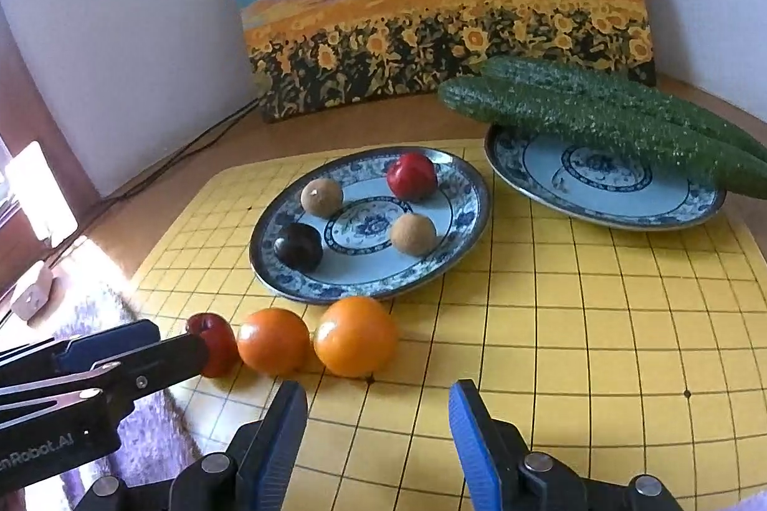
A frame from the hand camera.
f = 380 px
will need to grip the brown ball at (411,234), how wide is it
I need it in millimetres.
Probably around 24 millimetres.
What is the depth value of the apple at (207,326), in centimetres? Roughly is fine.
I'd say 17 centimetres.
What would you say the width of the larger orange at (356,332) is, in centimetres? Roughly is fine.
Somewhere near 3 centimetres.
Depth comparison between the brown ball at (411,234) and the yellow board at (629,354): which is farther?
The brown ball is further away.
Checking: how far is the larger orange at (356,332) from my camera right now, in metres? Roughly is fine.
It's roughly 0.15 metres from the lens.
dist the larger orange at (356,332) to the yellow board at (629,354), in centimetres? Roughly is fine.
Roughly 12 centimetres.
